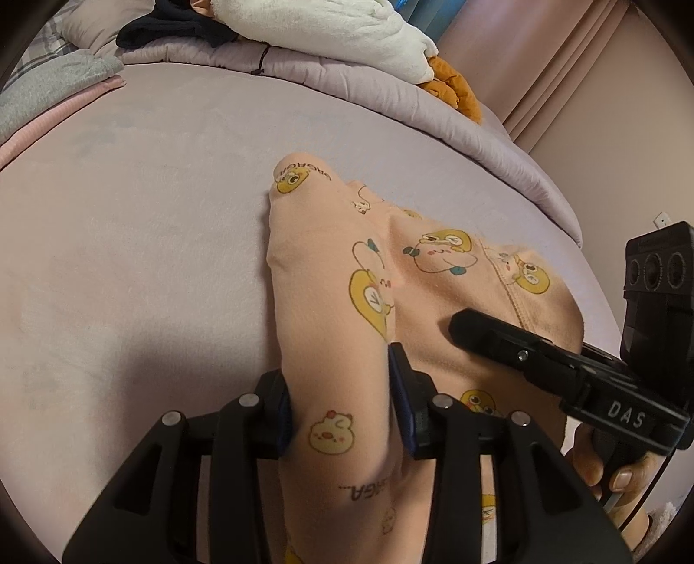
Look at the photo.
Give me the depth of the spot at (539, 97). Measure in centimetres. 95.4 centimetres.
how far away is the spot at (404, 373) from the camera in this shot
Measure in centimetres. 8.7 centimetres.
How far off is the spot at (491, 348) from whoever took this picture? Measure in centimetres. 9.4 centimetres.
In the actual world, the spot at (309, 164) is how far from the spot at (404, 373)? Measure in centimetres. 10.3 centimetres.
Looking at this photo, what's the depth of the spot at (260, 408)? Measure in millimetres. 69 millimetres.
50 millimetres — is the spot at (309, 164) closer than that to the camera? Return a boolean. False
